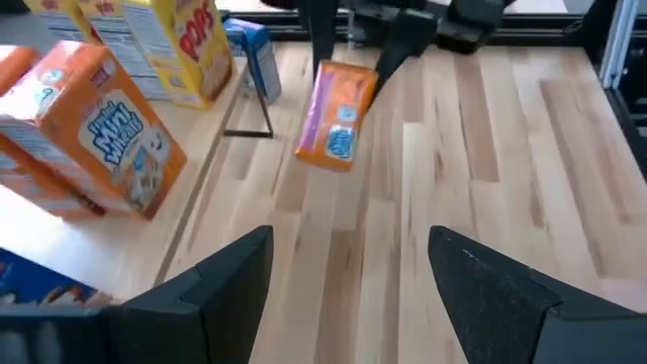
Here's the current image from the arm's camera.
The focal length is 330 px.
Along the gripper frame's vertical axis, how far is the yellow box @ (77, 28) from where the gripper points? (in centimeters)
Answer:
Up 8.9 cm
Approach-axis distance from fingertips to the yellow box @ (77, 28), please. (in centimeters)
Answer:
About 23.0 cm
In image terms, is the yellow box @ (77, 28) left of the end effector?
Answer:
Yes
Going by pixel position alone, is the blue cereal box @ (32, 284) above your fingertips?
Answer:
No
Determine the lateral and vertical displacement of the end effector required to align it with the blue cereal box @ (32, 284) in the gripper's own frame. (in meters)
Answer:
Left 0.180 m / down 0.063 m
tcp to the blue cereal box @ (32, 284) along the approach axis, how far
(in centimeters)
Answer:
About 6.0 cm
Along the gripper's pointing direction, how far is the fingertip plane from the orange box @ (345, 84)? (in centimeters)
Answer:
About 13.8 cm
